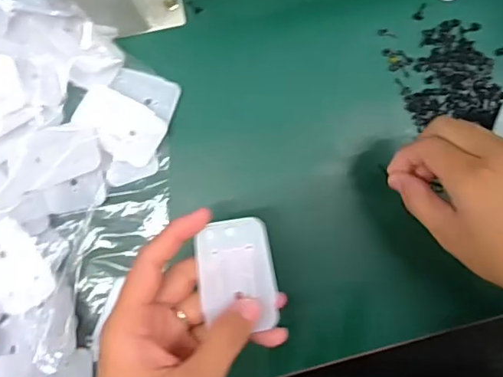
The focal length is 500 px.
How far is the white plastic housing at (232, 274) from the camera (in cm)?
30.7
